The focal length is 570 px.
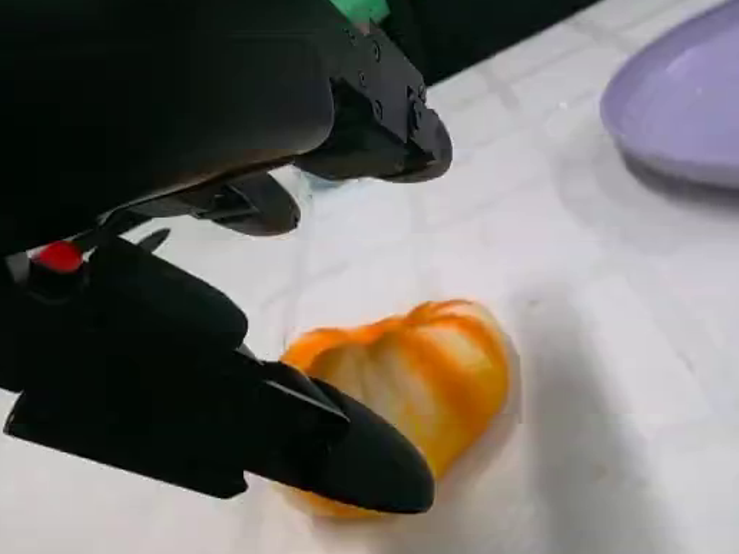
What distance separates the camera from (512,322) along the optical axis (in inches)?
9.83

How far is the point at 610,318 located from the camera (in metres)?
0.226

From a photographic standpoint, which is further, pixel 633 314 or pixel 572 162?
pixel 572 162

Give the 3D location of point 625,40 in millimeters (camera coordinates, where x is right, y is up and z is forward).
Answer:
(187, 174, 424)

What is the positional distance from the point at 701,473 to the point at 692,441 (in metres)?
0.011

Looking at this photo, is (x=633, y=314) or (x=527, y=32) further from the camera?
(x=527, y=32)

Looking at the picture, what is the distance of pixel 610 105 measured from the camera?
12.04 inches

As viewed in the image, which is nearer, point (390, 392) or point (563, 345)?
point (390, 392)

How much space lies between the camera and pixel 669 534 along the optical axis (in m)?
0.156

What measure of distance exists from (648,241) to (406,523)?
0.519 ft

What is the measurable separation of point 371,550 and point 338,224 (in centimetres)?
25.7

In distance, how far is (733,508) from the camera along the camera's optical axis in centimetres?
15.4

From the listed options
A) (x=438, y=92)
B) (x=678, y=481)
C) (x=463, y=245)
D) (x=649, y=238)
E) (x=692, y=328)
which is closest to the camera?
(x=678, y=481)

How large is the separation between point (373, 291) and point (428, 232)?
0.053 metres

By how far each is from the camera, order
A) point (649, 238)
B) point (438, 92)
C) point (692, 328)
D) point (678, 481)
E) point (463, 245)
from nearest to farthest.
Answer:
point (678, 481) → point (692, 328) → point (649, 238) → point (463, 245) → point (438, 92)

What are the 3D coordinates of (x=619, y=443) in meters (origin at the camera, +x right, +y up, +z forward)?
(0.080, -0.054, 0.184)

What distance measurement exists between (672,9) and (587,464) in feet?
1.271

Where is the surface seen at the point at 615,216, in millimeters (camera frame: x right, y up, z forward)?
(116, 29, 274)

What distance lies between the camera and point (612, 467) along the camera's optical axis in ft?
0.585

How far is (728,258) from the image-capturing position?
0.728 feet

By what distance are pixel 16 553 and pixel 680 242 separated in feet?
1.173

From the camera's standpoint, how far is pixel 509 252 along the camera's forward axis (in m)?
0.290

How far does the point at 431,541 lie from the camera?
18.6cm
